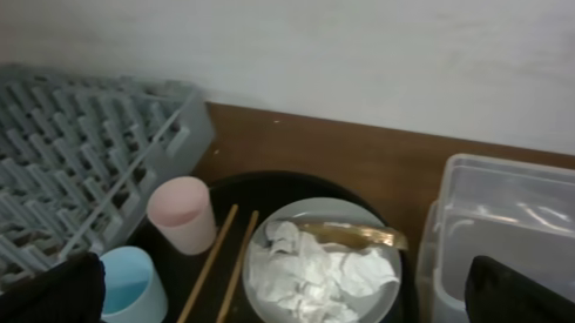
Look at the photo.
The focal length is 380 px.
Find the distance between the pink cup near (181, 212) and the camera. Roughly 19.2 inches from the viewpoint.
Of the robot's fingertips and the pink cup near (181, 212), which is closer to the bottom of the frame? The robot's fingertips are nearer the bottom of the frame than the pink cup near (181, 212).
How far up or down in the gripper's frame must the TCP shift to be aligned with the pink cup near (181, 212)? The up/down move of the end effector in its own frame that lines it up with the pink cup near (181, 212) is 8.7 inches down.
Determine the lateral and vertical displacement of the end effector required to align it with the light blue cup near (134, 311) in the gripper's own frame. It's 6.0 inches to the left and 9.9 inches down in the gripper's frame.
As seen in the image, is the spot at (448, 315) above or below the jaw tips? In the image, the spot at (448, 315) is below the jaw tips.
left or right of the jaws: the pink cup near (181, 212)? Should be left.
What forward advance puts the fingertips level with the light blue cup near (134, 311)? Approximately 7.9 inches.
